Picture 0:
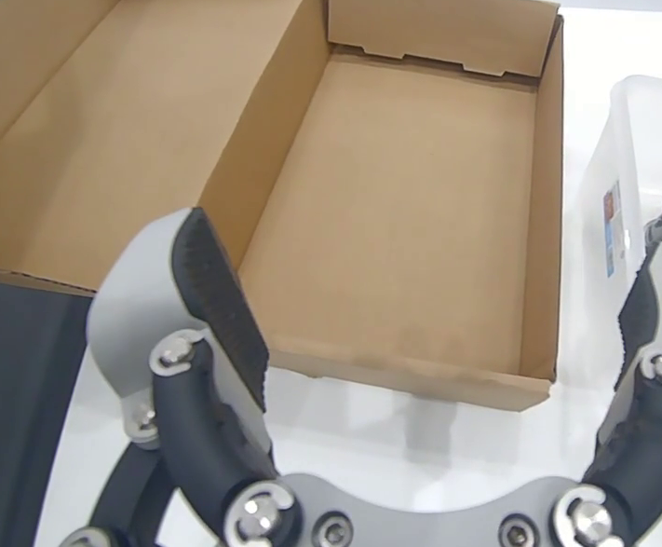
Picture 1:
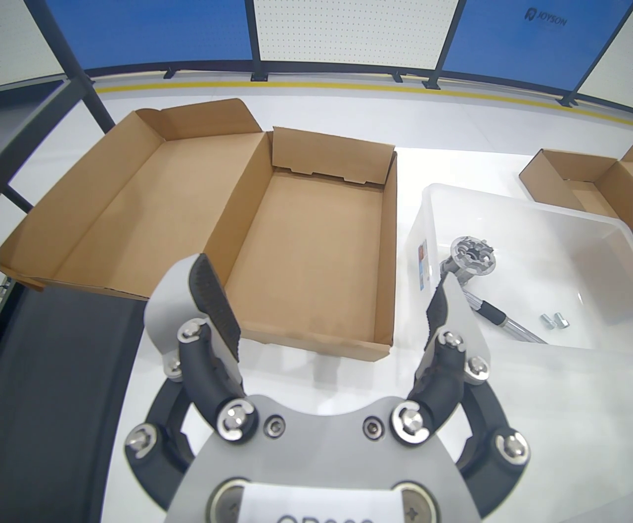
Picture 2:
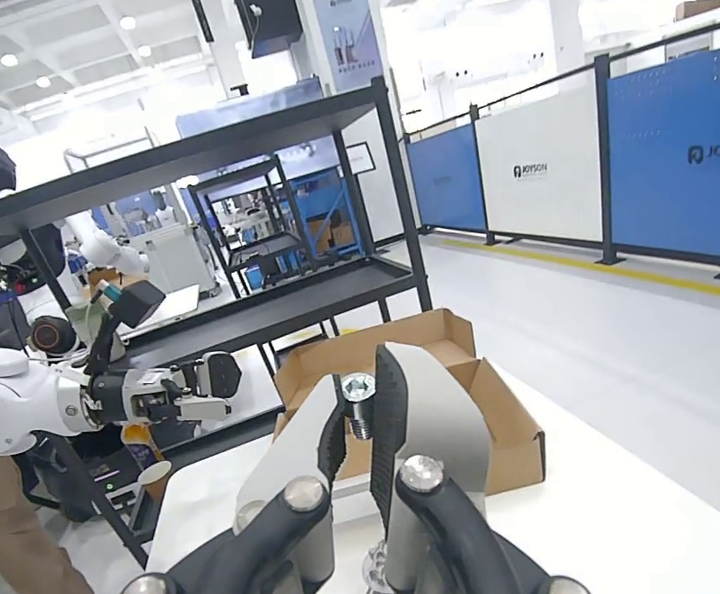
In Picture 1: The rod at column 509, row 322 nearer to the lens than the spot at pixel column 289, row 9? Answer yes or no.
Yes
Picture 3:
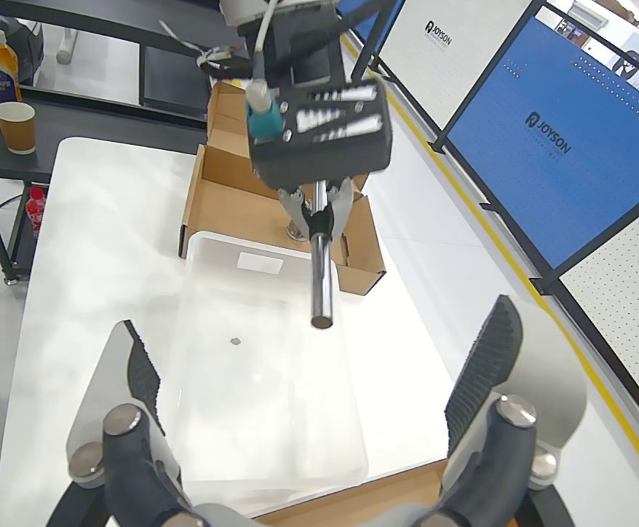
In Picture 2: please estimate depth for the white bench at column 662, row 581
297 mm
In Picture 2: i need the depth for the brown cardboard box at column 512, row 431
468 mm
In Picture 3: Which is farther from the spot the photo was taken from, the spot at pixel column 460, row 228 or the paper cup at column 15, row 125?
The spot at pixel column 460, row 228
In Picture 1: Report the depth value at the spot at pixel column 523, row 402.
258 mm
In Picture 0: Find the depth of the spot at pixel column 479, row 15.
339 mm
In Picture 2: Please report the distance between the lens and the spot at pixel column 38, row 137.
5053 mm
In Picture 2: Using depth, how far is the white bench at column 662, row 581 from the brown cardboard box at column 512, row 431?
198 mm
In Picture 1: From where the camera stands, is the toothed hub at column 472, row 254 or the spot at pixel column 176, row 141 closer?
The toothed hub at column 472, row 254
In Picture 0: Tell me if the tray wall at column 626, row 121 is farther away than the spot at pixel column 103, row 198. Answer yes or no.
No
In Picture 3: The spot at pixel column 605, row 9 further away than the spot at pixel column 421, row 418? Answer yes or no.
Yes
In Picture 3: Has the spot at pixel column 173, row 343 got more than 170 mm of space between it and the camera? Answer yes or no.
Yes
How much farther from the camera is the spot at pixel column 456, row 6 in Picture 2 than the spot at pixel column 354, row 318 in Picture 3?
4282 mm
